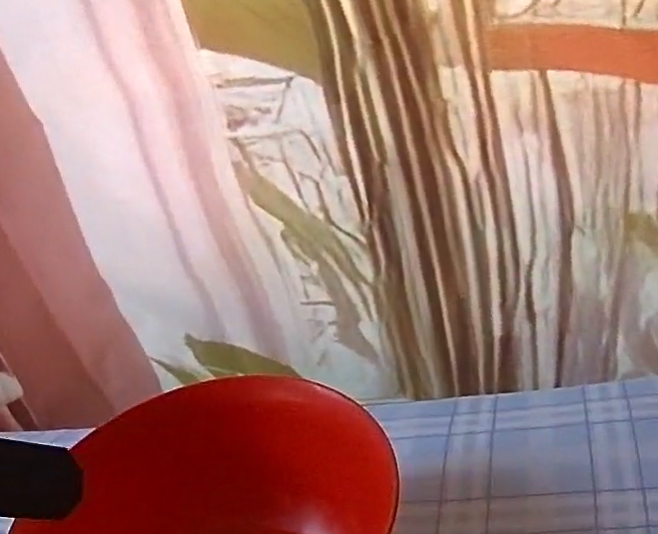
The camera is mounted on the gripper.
[request] Distance of the spot at pixel 451,470 from the lens, in centimeters?
[reply] roughly 25.4 cm
[request] Which of the spot at pixel 525,196 and the spot at pixel 116,188 is at the front, depth-wise?
[reply] the spot at pixel 525,196
[request] The spot at pixel 615,195 vs the spot at pixel 575,513: is the first one nearer the camera?
[reply] no
[request] How far off is the spot at pixel 524,88 from whoever took this picture, in centimeters?
[reply] roughly 27.5 cm
[request] Estimate the distance between the camera and the spot at pixel 290,291. Measure in centimeters.
[reply] roughly 36.9 cm
[request] Measure the spot at pixel 615,195 to the spot at pixel 290,291, straight line. Measure in centimeters.
[reply] roughly 16.3 cm
[request] How far is it from the spot at pixel 524,88 over to the spot at pixel 451,470, in centimeters?
[reply] roughly 14.5 cm
